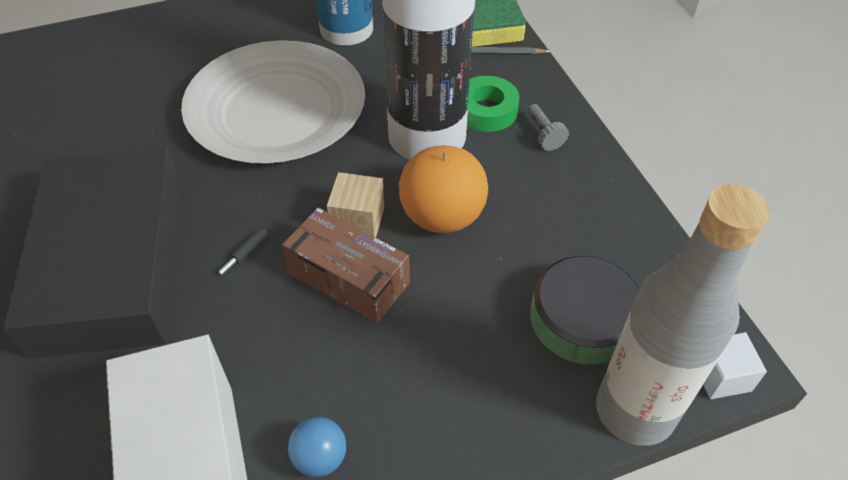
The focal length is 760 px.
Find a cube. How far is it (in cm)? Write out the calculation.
Position in the image: (358, 201)
Opposite edges: (350, 224), (366, 176)
Size in the image = √((366 - 350)² + (224 - 176)²) = 51 px
True size ≈ 4.5 cm
Depth = focal length × true size / size in the image = 760 × 4.5 / 51 = 67.1 cm
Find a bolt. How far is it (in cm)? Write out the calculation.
Position in the image: (548, 130)
Opposite edges: (532, 105), (559, 145)
Size in the image = √((559 - 532)² + (145 - 105)²) = 48 px
True size ≈ 4.9 cm
Depth = focal length × true size / size in the image = 760 × 4.9 / 48 = 77.6 cm
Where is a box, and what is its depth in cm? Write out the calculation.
Position in the image: (347, 264)
Opposite edges: (294, 233), (400, 293)
Size in the image = √((400 - 294)² + (293 - 233)²) = 122 px
True size ≈ 9.9 cm
Depth = focal length × true size / size in the image = 760 × 9.9 / 122 = 61.7 cm
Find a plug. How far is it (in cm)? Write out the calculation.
Position in the image: (245, 249)
Opposite edges: (219, 273), (265, 230)
Size in the image = √((265 - 219)² + (273 - 230)²) = 63 px
True size ≈ 5.4 cm
Depth = focal length × true size / size in the image = 760 × 5.4 / 63 = 65.1 cm
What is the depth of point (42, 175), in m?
0.648
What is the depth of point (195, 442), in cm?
46.4
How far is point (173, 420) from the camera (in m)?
0.473
